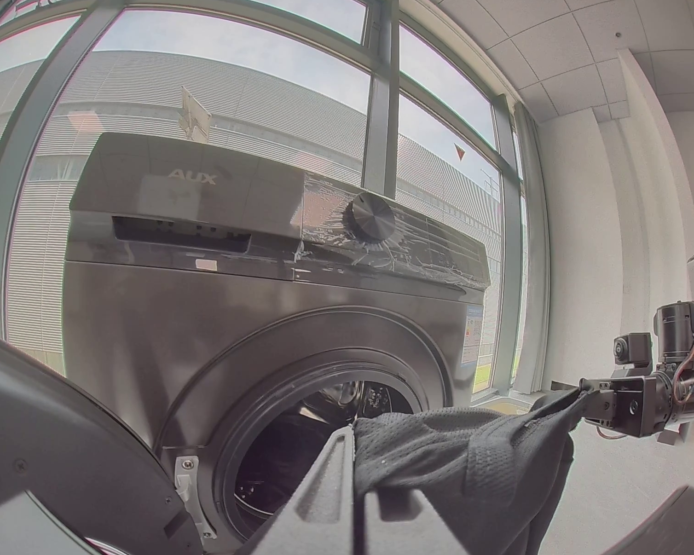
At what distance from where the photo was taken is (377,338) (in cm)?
29.7

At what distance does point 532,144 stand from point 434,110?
1374 mm

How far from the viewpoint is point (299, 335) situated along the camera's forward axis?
245 millimetres

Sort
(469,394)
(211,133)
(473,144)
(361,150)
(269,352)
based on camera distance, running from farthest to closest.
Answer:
(473,144) > (361,150) > (211,133) > (469,394) > (269,352)

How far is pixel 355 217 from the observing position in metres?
0.27

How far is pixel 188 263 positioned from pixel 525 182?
2.53 metres

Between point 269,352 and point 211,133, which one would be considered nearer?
point 269,352

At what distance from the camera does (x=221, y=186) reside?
20.6 centimetres

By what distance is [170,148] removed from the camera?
0.611ft

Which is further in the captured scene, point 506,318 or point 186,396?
point 506,318

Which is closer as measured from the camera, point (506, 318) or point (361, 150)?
point (361, 150)

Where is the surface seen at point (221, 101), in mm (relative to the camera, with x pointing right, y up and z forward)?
(-516, 743, 810)

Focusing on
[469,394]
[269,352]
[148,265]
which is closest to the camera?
[148,265]

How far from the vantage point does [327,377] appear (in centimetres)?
25.7

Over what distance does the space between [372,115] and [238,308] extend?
127.1 cm

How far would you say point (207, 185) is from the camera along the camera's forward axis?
0.20 meters

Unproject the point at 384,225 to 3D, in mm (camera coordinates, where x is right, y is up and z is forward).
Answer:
(45, 63, 288)

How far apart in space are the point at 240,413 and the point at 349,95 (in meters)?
1.40

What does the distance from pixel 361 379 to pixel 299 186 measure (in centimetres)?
23.7

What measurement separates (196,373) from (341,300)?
167mm

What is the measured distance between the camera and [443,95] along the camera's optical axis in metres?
1.39

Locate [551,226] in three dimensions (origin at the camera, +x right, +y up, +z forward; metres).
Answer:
(1.779, 0.495, 1.699)

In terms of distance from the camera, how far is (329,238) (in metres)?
0.26
